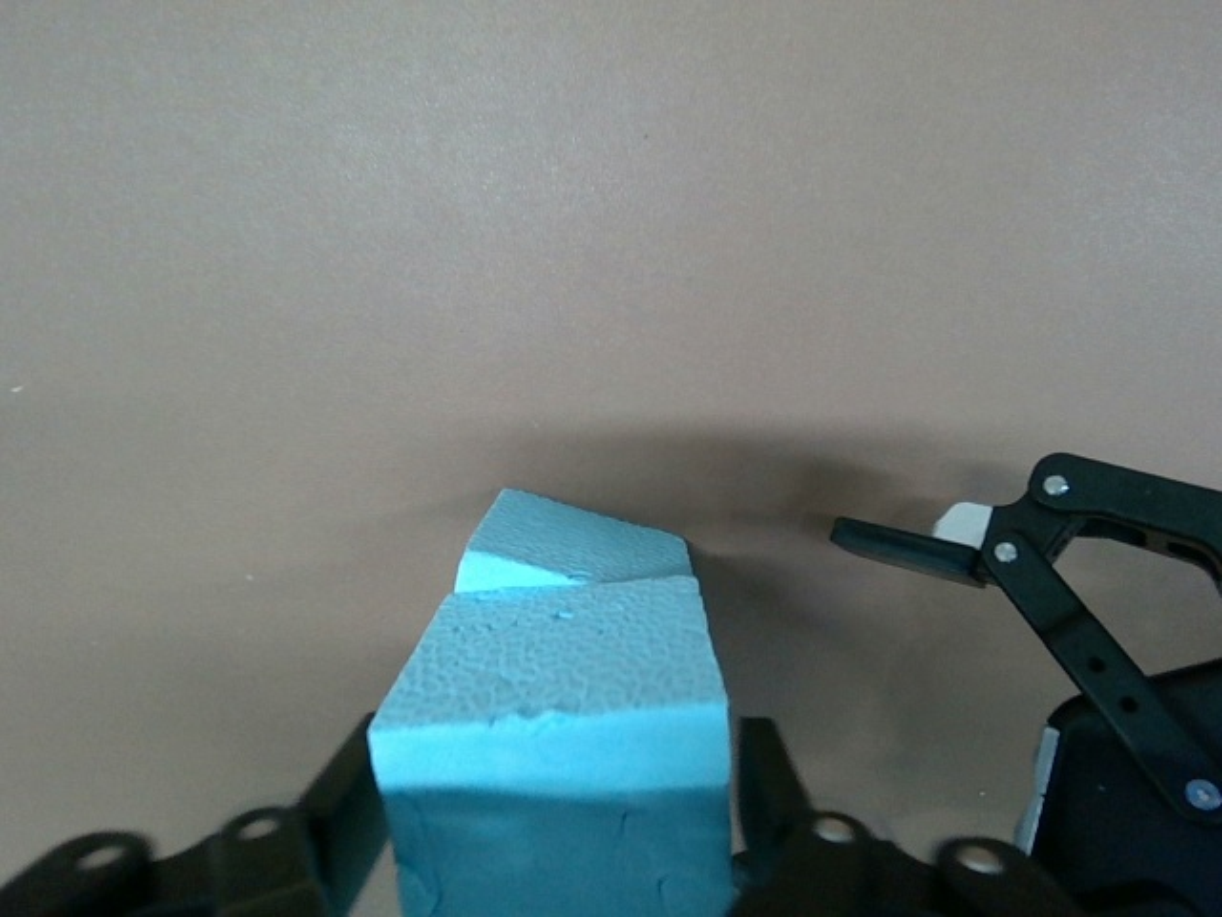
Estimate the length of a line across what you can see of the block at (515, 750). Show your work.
Physical span ≈ 5.7 cm
Edges: (371, 753), (728, 746)
Span in pixels = sqrt((728 - 371)^2 + (753 - 746)^2) = 357 px
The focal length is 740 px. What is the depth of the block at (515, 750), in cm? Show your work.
Distance from the camera = focal length * physical span / span in pixels = 740 * 5.7 / 357 = 11.8 cm
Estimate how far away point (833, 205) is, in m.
0.213
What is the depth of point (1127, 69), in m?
0.205
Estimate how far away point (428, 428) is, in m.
0.225
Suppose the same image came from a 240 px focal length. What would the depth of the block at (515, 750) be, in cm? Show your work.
Distance from the camera = focal length * physical span / span in pixels = 240 * 5.7 / 357 = 3.8 cm
